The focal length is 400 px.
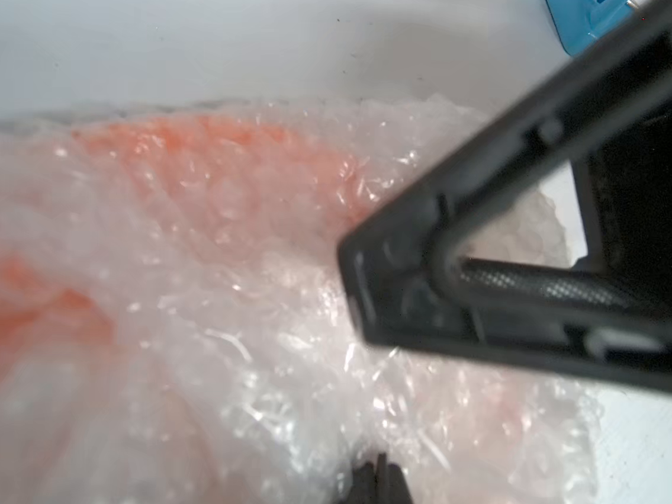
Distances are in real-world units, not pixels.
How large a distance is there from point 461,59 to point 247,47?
0.371ft

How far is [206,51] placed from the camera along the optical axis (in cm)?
13.4

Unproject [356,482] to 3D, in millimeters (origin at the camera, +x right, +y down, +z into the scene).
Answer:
(5, 46, 84)

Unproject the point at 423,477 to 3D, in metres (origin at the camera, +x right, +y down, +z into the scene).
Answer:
(0.025, 0.059, 0.108)

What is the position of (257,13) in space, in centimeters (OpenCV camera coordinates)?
(-2.8, -8.1, 15.0)

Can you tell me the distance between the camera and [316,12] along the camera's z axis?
164mm

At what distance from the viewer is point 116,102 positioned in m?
0.12

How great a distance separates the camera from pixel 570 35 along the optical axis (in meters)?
0.26

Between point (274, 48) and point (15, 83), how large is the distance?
0.248 ft

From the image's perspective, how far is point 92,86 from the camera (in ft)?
0.38

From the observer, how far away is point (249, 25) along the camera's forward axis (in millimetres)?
146

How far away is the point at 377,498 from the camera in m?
0.08

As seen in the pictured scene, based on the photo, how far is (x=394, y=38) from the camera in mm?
180

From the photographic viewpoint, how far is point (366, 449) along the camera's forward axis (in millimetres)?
106
